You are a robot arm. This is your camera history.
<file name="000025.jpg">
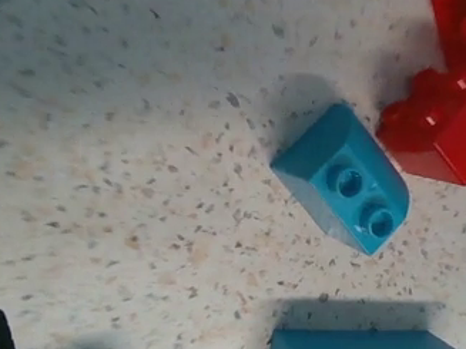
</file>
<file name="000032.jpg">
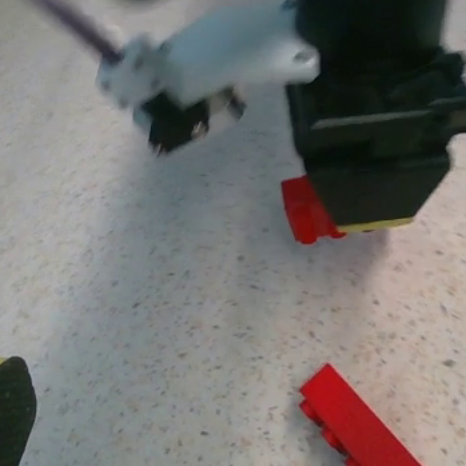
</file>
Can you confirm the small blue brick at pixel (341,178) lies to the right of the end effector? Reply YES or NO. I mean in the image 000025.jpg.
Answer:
YES
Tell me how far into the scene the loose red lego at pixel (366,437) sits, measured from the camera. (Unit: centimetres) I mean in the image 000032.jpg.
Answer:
22.1 centimeters
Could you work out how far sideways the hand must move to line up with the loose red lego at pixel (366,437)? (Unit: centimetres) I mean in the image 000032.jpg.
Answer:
right: 3.7 centimeters
